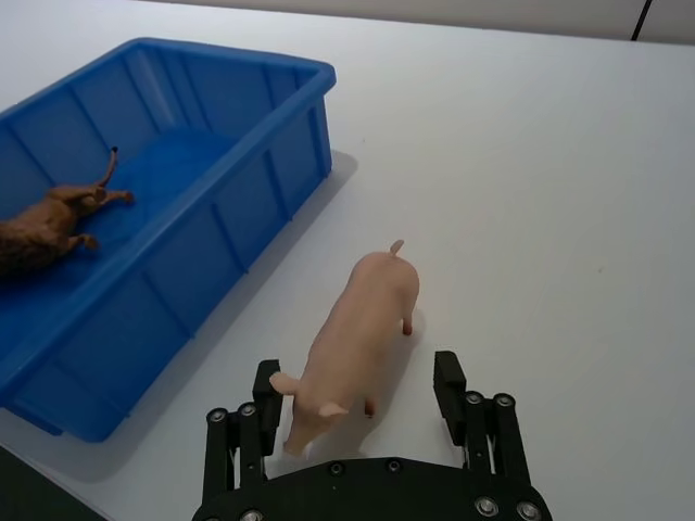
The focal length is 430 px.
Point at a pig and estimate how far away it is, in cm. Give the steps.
Position in the image: (364, 321)
Edges: (284, 447), (416, 270)
Span in pixels = sqrt((416 - 284)^2 + (447 - 270)^2) = 221 px
Real span: about 8.9 cm
Distance = focal length * real span / span in pixels = 430 * 8.9 / 221 = 17.3 cm
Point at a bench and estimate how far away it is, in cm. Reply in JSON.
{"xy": [543, 163], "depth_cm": 28.9}
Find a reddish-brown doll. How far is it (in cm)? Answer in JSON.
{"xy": [45, 223], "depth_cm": 25.6}
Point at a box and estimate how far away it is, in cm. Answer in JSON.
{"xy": [251, 213], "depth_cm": 23.6}
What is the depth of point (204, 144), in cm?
33.9
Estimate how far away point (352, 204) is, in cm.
28.2
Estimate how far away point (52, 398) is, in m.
0.160
